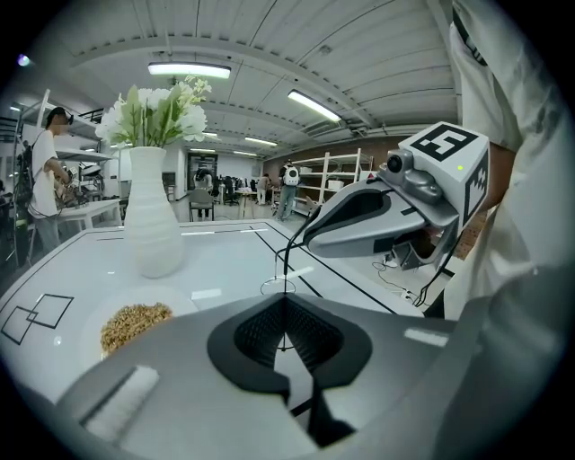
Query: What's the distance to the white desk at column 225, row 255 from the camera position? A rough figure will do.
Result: 0.3 meters
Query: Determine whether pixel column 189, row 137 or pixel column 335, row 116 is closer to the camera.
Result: Pixel column 189, row 137
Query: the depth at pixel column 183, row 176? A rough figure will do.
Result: 4.7 meters
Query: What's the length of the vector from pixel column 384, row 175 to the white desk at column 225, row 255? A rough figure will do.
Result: 0.3 meters
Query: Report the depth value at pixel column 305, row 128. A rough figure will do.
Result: 3.5 meters
